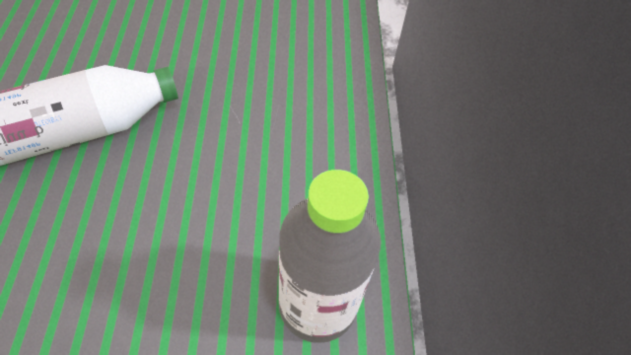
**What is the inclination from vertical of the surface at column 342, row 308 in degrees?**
0°

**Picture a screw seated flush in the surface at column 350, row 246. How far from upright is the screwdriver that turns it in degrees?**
61°

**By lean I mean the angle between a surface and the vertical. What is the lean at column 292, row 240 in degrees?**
28°

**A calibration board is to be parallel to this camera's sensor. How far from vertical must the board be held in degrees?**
55°

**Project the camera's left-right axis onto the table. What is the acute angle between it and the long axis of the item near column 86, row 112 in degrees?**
25°

